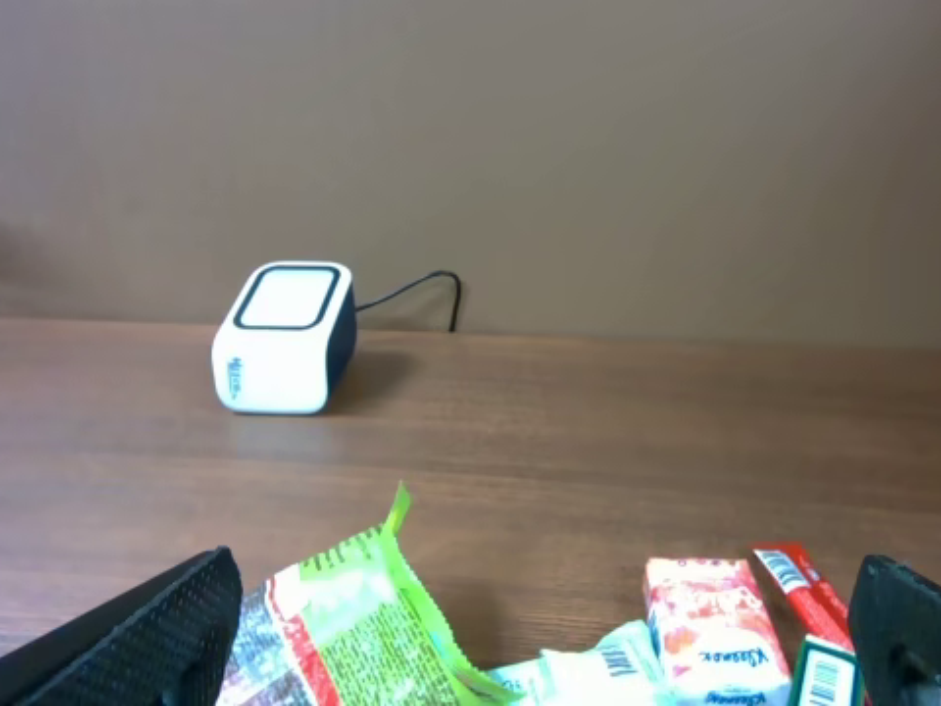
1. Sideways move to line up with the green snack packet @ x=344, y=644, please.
7.7 cm to the left.
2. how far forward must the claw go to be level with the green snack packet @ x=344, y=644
10.1 cm.
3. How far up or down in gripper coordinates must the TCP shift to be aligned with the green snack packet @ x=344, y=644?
13.1 cm down.
